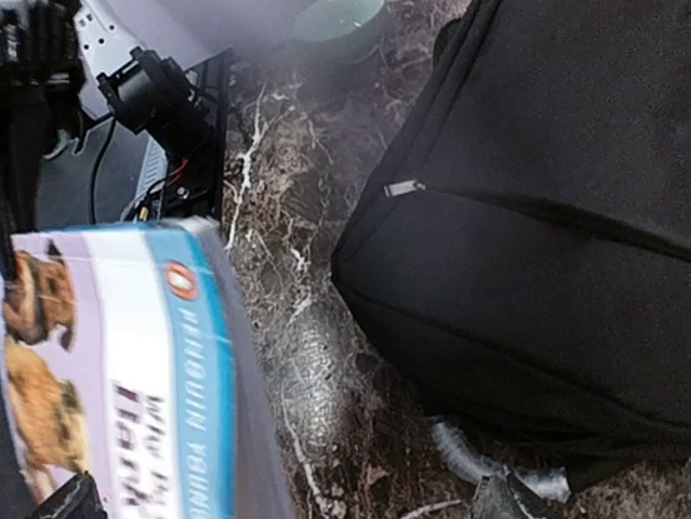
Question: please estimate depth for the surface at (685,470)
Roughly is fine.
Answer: 249 mm

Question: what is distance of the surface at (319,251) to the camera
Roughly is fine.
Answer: 446 mm

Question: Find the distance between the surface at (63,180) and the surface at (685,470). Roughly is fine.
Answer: 847 mm

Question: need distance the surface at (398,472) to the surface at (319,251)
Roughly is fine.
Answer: 204 mm

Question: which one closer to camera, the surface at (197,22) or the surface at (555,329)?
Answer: the surface at (555,329)

